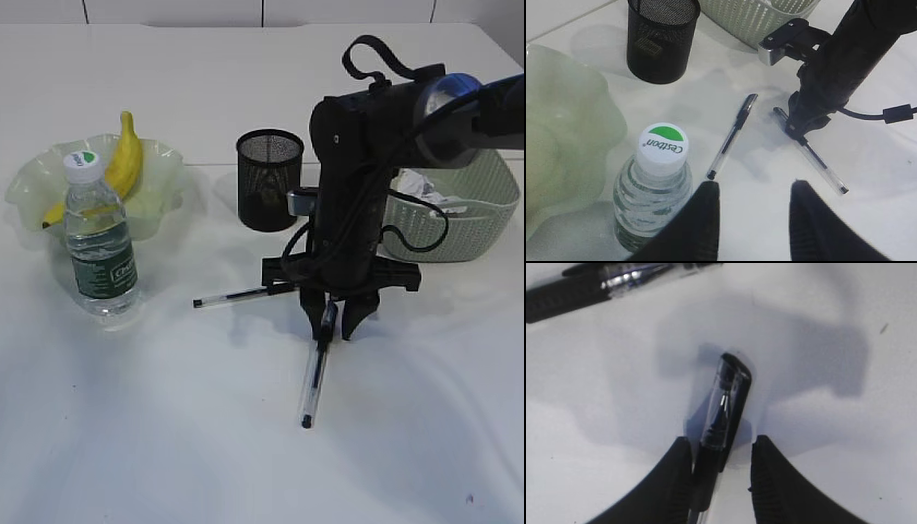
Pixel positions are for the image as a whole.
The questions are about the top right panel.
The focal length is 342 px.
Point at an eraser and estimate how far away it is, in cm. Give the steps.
Location: (651, 44)
Edge pixels: (636, 40), (659, 54)
Span in the image = √((659 - 636)² + (54 - 40)²) = 27 px
Real span ≈ 3.1 cm
Depth = focal length · real span / span in the image = 342 · 3.1 / 27 = 39.3 cm
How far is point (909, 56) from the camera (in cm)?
69.6
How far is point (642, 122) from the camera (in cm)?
42.3
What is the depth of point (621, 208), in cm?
25.6
